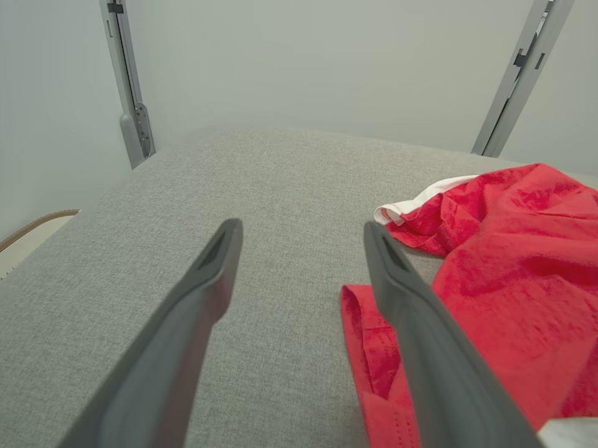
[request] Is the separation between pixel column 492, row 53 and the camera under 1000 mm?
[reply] yes
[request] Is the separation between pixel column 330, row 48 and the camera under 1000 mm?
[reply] yes
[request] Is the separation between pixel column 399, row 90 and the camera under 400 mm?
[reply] no
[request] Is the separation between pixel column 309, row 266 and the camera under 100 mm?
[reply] no
